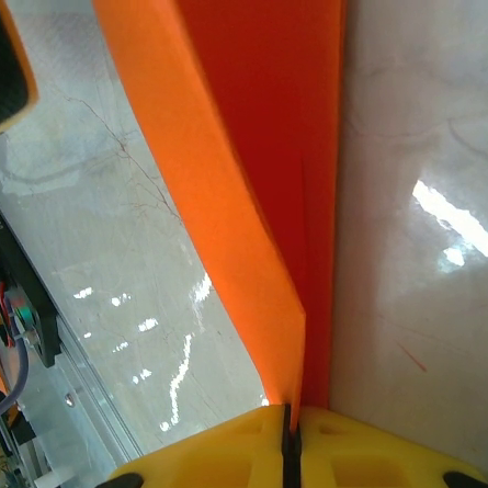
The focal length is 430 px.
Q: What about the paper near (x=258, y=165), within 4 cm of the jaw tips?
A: no
